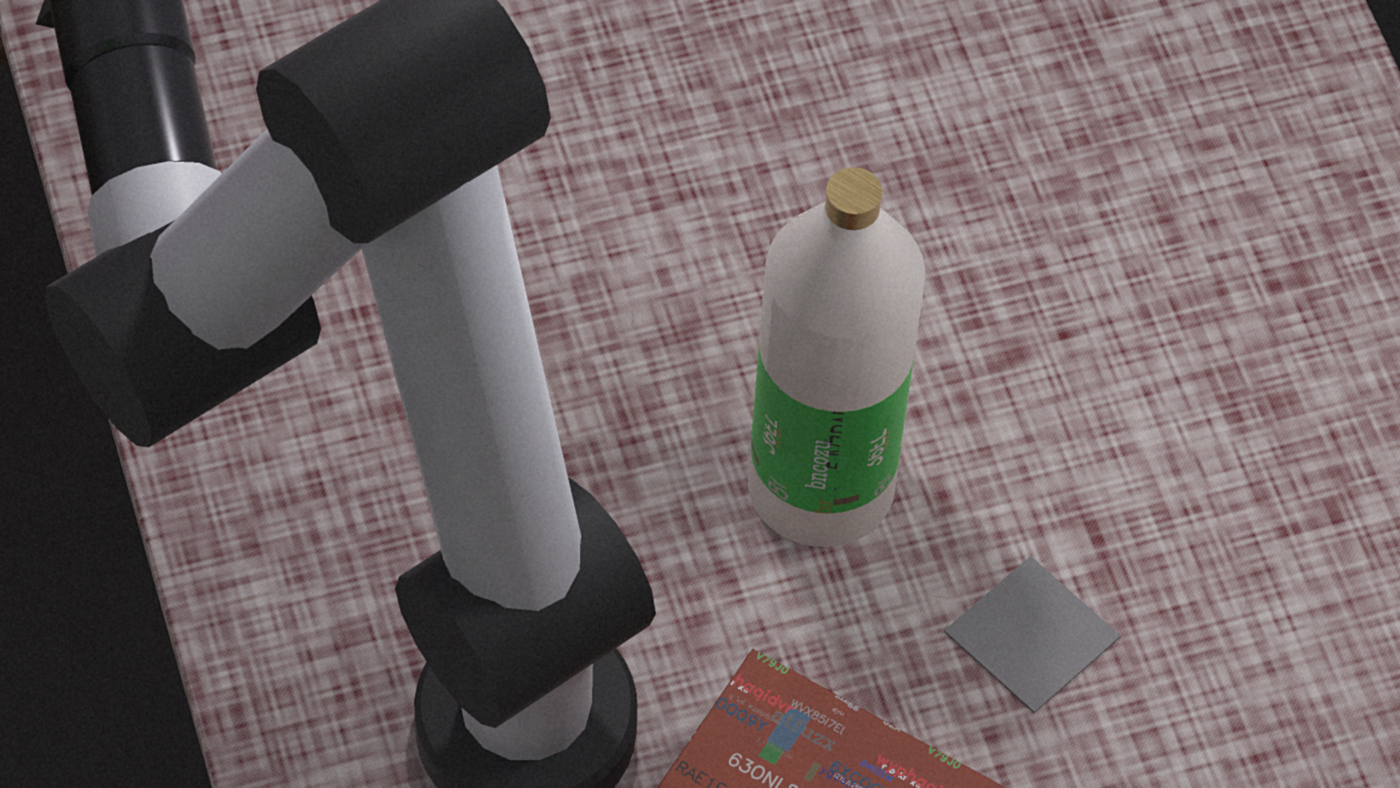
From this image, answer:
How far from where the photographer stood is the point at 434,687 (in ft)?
8.011

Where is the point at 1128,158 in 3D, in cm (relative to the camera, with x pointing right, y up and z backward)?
(26.8, 14.7, -269.0)

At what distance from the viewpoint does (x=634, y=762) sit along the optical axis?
2460mm

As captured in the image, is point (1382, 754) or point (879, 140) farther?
point (879, 140)

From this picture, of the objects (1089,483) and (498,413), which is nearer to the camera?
(498,413)

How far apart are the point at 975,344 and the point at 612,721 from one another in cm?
35.5

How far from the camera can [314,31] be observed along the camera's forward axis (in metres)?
2.720

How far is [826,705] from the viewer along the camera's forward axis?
2.403 metres

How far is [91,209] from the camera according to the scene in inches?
87.49

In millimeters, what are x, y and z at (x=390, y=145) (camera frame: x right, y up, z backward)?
(-145, 117, -2017)

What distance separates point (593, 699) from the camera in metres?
2.441

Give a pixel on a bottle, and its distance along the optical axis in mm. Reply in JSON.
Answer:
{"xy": [834, 366], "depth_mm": 2365}

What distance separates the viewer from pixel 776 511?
8.276 feet

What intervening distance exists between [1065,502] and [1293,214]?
25.8 cm

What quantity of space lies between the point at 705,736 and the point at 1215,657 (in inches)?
12.69

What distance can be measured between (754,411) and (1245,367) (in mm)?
328

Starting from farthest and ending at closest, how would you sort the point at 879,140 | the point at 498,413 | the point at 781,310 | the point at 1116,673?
the point at 879,140 → the point at 1116,673 → the point at 781,310 → the point at 498,413

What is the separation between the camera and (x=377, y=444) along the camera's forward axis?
256.4 cm
